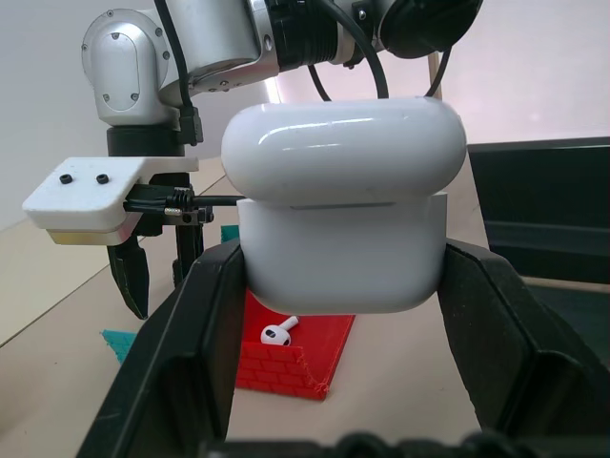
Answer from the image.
depth reading for the white case at 343,211: 0.084 metres.
3D dist the point at 451,152 to the white case at 343,211: 0.025 metres.
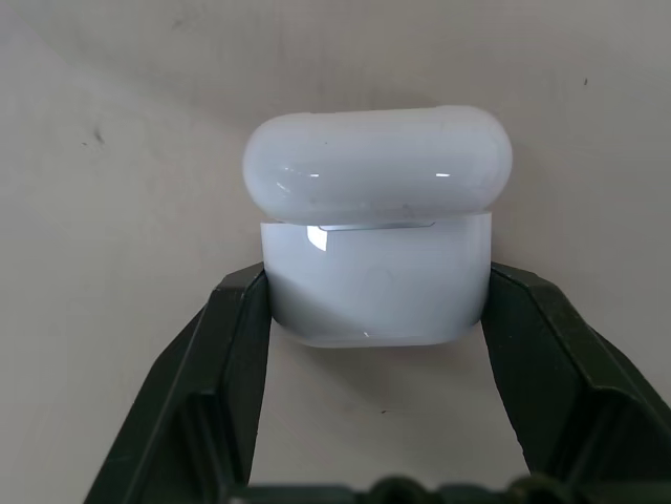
depth reading for the point at 627,390: 0.060 metres.
3D dist the point at 258,168 to the white case at 376,225: 0.025 metres.
